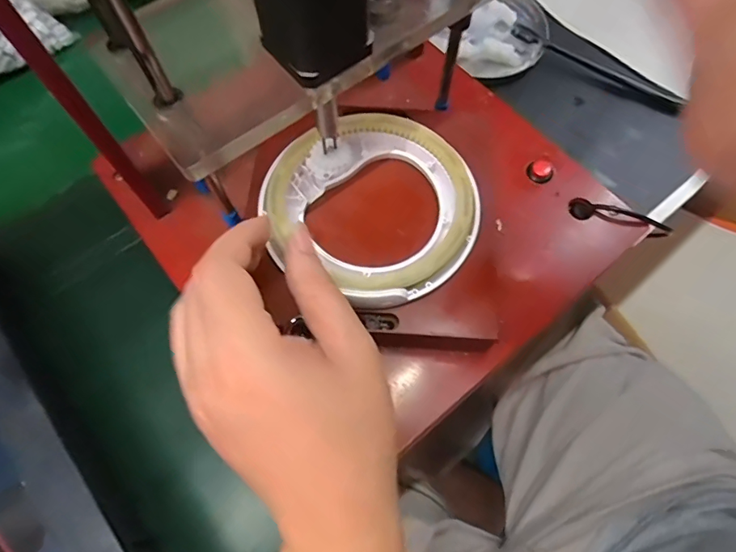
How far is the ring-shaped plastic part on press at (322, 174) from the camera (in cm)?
29.0
